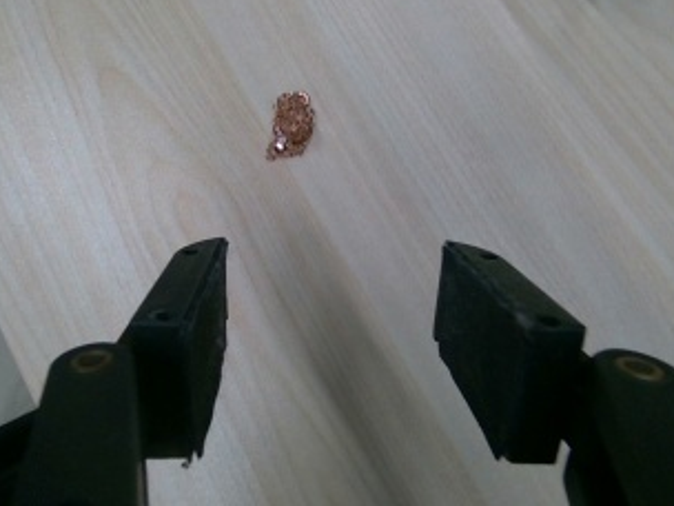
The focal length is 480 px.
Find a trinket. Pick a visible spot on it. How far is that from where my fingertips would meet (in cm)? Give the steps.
Where the fingertips would meet: at (323, 267), depth ~ 11.2 cm
Trinket: at (293, 125), depth ~ 15.6 cm
Ahead = object depth - fingertip depth = 15.6 - 11.2 = 4.4 cm
Right of the fingertips ~ -0.6 cm
Down from the fingertips ~ -4.3 cm
Distance = sqrt(ahead**2 + right**2 + down**2) = sqrt(4.4**2 + (-0.6)**2 + (-4.3)**2) = 6.2 cm
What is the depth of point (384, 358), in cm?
14.7
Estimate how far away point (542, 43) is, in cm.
15.4
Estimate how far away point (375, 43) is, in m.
0.158
